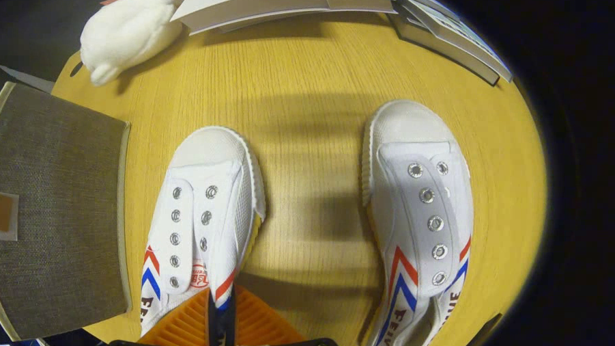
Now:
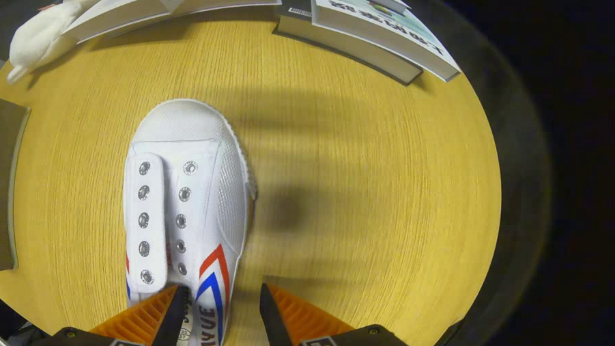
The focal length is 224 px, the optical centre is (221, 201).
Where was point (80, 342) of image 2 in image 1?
on the gripper
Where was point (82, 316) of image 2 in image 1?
out of view
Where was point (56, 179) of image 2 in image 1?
hidden
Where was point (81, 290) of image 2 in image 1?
hidden
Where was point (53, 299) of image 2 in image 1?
hidden
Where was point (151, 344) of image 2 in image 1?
on the gripper
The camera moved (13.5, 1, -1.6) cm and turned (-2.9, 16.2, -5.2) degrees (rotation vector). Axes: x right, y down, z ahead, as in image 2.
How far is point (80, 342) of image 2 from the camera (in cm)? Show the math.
In image 1: it moves with the camera, so can't triangulate
Estimated depth ≈ 6.2 cm
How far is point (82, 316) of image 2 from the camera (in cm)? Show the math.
In image 1: out of view, so can't triangulate
Estimated depth ≈ 20.6 cm
